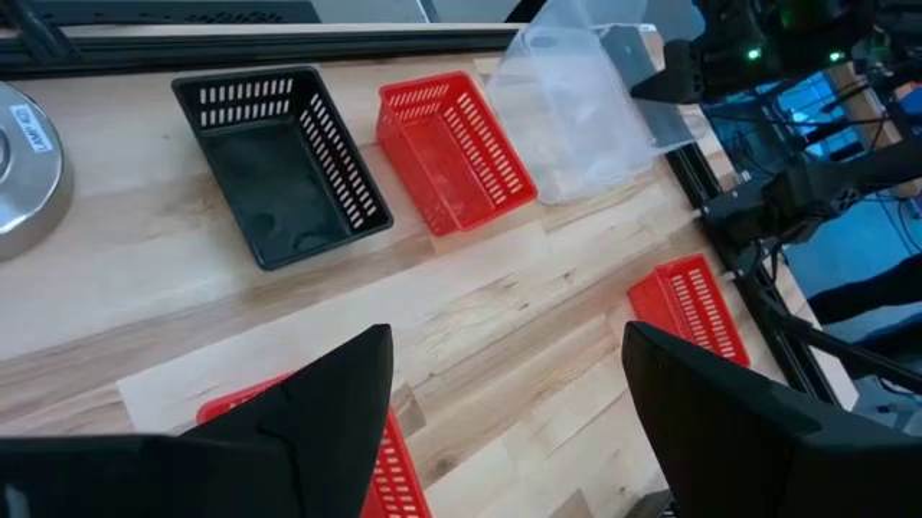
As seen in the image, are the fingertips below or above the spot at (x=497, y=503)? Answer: Above
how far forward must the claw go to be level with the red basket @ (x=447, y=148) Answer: 42.7 centimeters
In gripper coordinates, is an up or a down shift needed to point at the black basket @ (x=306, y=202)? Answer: Down
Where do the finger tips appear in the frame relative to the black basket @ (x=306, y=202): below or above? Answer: Below
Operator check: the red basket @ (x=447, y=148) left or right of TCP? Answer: Left
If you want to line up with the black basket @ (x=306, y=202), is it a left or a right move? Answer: Left
